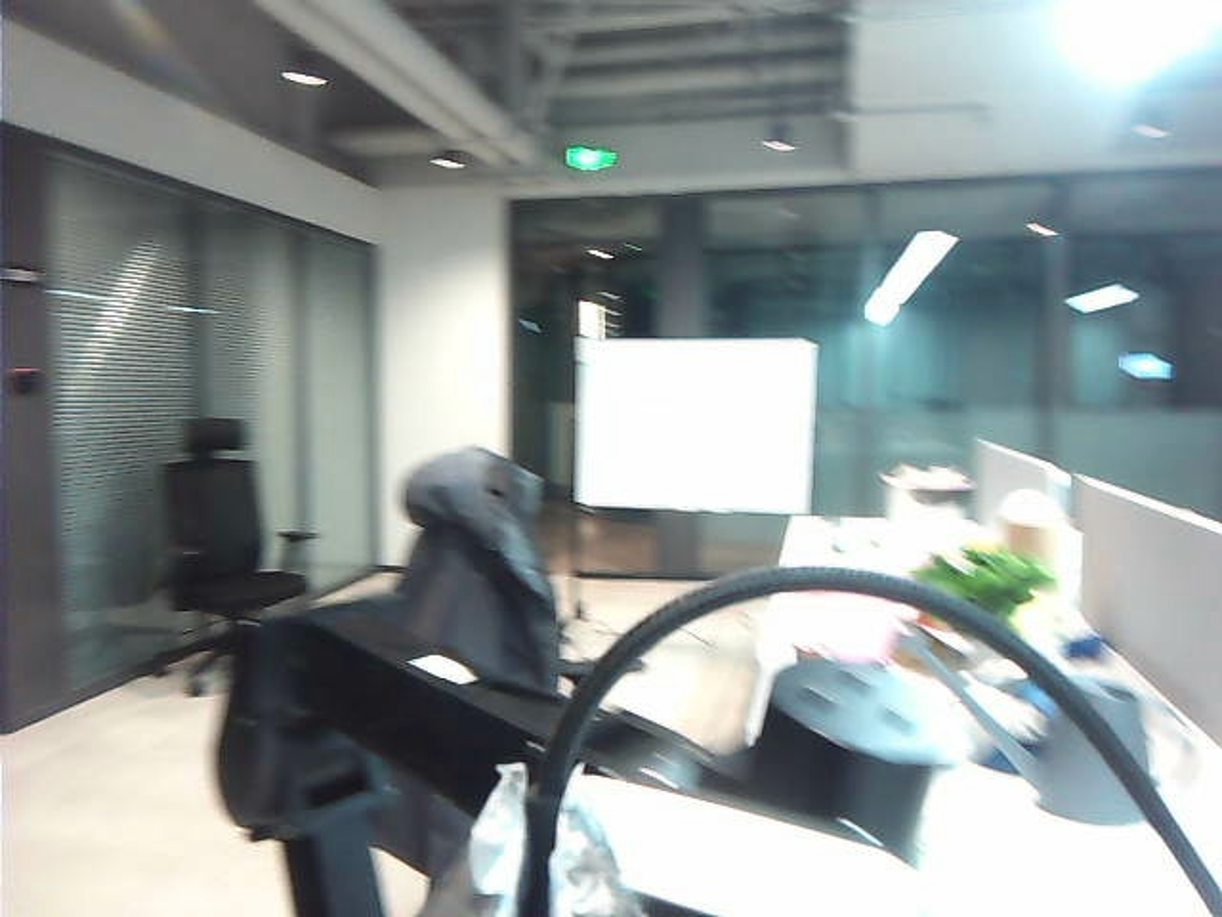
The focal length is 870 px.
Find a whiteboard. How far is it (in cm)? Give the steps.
Location: (694, 425)
Edges: (693, 511), (696, 339)
Span in the image = √((696 − 693)² + (511 − 339)²) = 172 px
True span ≈ 57.0 cm
Distance = focal length × true span ÷ span in the image = 870 × 57.0 ÷ 172 = 288.3 cm
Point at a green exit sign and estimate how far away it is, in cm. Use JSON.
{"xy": [579, 157], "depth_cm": 459.8}
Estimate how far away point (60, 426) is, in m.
2.977
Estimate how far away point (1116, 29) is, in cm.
311.9
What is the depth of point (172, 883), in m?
1.964
